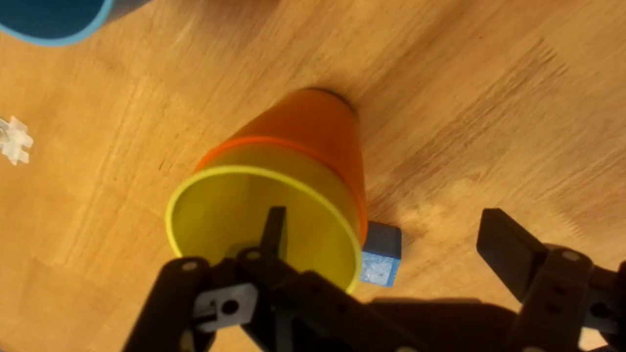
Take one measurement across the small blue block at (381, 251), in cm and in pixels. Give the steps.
Actual size ≈ 4.0 cm
Opposite edges: (374, 284), (388, 225)
Size in pixels = √((388 - 374)² + (284 - 225)²) = 61 px
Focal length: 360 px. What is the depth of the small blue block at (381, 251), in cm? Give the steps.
Depth = focal length × actual size / size in pixels = 360 × 4.0 / 61 = 23.6 cm
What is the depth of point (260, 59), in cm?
20.3
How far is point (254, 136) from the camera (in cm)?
13.8
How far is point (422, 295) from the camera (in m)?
0.281
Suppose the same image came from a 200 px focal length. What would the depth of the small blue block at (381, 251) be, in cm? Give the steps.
Depth = focal length × actual size / size in pixels = 200 × 4.0 / 61 = 13.1 cm
